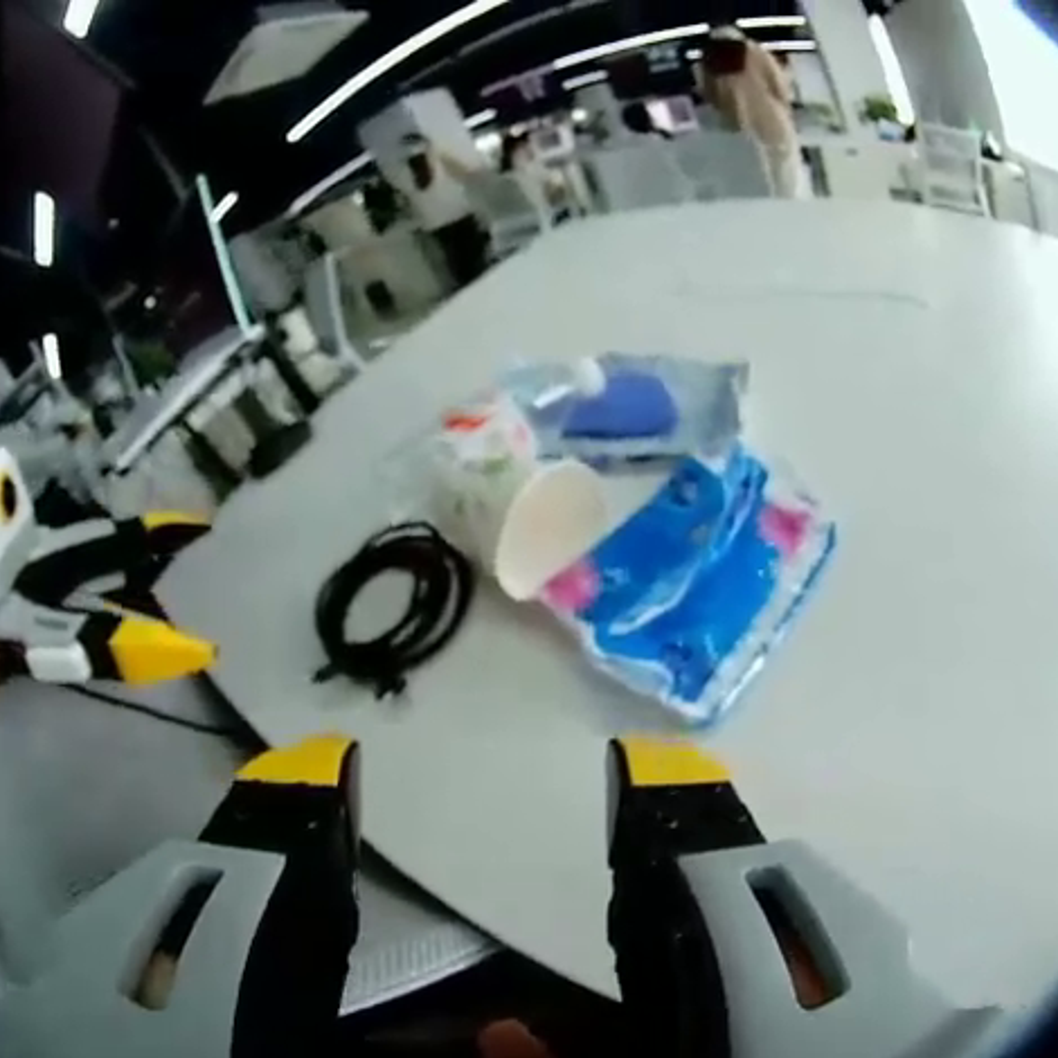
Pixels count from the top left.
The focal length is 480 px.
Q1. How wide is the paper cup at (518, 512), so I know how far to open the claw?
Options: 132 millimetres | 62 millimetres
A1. 62 millimetres

